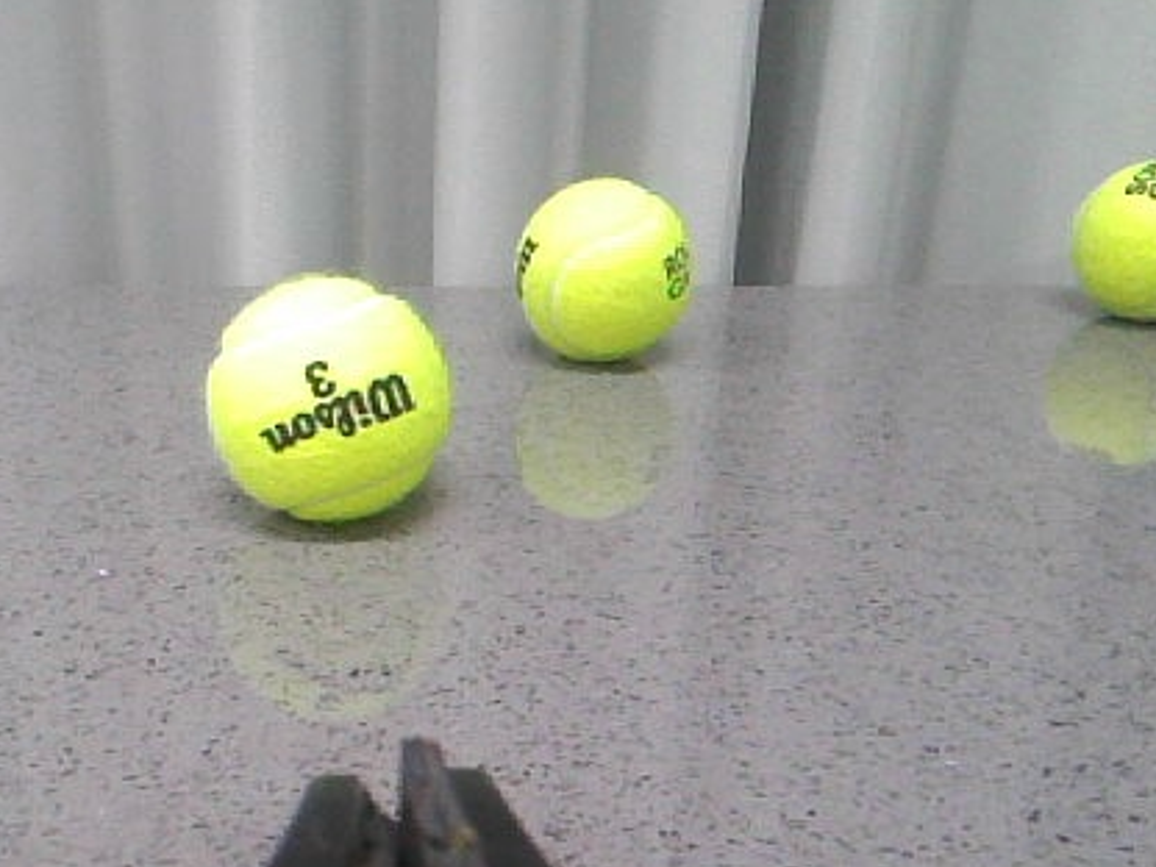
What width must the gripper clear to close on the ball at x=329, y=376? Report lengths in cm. 6.4 cm
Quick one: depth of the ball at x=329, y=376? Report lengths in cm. 34.9 cm
